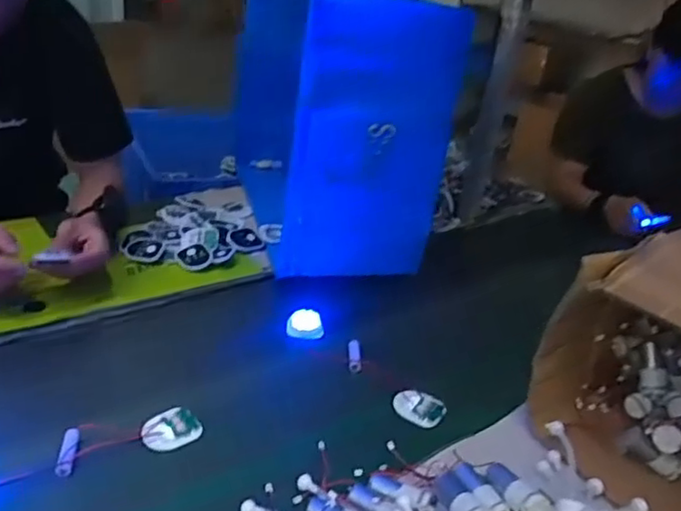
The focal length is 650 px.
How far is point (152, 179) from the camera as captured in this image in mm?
1401

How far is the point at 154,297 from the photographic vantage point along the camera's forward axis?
86.5 cm

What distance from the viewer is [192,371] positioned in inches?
31.56

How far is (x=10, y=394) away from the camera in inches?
29.36

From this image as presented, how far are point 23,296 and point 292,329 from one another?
0.366m

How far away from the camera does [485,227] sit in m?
1.338

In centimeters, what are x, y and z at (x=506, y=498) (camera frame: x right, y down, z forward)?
(14.8, 21.8, 58.5)

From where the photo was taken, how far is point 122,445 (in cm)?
64.3

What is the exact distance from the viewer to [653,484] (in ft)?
2.342

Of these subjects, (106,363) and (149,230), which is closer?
(106,363)

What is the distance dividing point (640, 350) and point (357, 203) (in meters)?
0.418

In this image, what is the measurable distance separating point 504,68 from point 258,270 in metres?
0.540

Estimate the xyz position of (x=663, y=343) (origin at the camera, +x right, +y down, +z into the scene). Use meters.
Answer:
(0.356, 0.097, 0.727)

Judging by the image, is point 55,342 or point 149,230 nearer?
point 55,342

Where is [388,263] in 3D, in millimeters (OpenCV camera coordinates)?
(73, 12, 987)

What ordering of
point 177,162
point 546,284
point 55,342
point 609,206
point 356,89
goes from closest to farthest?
point 55,342, point 356,89, point 546,284, point 609,206, point 177,162

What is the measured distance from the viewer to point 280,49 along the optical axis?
1248 millimetres

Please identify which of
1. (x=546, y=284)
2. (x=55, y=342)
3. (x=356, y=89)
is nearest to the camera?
(x=55, y=342)

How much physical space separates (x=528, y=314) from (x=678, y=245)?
0.462 metres

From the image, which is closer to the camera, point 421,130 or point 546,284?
point 421,130

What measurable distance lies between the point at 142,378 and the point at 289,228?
0.988 ft

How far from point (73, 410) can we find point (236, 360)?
0.663ft

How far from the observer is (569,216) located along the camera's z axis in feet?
5.244
